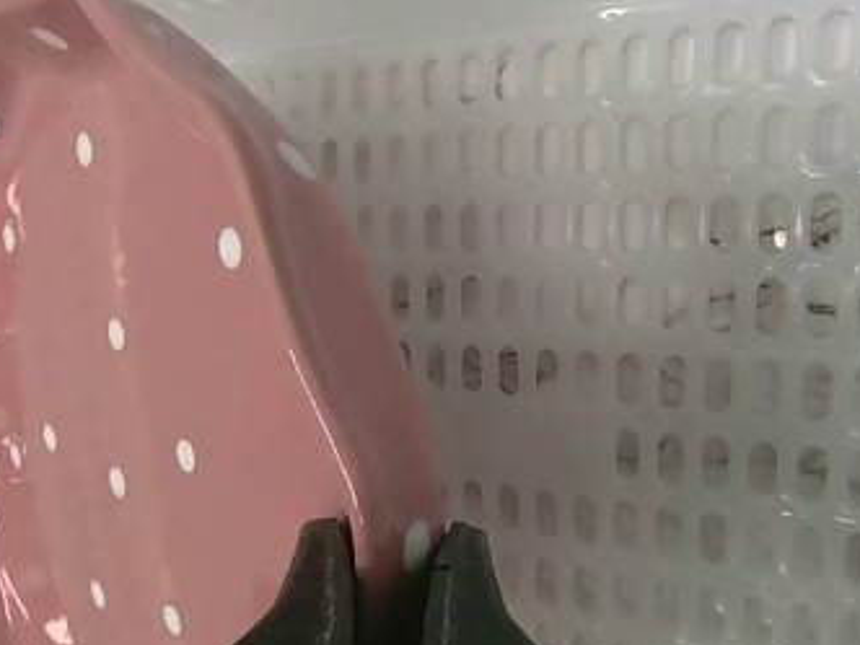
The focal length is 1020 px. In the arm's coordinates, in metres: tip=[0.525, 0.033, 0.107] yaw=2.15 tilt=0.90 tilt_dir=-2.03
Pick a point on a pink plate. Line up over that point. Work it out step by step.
Pink plate: pixel (148, 379)
Going straight down, the gripper lands at: (630, 464)
Offset right in the image ≈ -0.063 m
Offset up in the image ≈ 0.022 m
Image right, in the arm's axes = (cos(yaw), sin(yaw)) = (cos(2.15), sin(2.15)) = (-0.547, 0.837)
Image up, in the arm's axes = (-sin(yaw), cos(yaw)) = (-0.837, -0.547)
Move = offset right * image right + offset up * image up = -0.063 * (-0.547, 0.837) + 0.022 * (-0.837, -0.547) = (0.016, -0.065) m
New position = tip + move = (0.525, 0.033) + (0.016, -0.065) = (0.541, -0.032) m
Length of the move = sqrt(0.016^2 + (-0.065)^2) = 0.067 m
Lined up before the move (within 0.02 m)? 0.067 >= 0.02, so no
